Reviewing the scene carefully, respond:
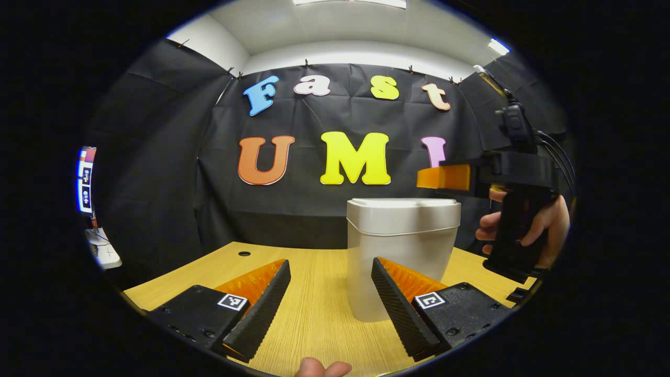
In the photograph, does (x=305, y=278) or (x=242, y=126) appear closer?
(x=305, y=278)

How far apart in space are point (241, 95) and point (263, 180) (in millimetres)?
671

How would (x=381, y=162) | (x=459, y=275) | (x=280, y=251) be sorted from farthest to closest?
(x=381, y=162) > (x=280, y=251) > (x=459, y=275)

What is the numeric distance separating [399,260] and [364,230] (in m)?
0.075

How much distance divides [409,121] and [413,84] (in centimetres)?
43.1

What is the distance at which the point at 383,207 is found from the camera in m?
0.211

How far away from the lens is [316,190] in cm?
75.3

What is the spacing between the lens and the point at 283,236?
721 mm

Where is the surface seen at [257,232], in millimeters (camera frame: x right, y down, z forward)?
(-361, 214, 721)

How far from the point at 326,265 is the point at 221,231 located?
0.587m

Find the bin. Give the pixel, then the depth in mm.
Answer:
(402, 256), 210 mm

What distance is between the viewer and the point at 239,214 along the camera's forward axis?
72.1cm

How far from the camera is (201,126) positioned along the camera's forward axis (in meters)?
0.650

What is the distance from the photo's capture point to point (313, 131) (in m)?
0.782

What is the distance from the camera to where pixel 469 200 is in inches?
27.28

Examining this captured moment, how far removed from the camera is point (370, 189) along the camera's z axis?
2.526 feet

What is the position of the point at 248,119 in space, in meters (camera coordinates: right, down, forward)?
(-0.464, -0.458, 0.760)

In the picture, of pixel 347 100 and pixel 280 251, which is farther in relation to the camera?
pixel 347 100
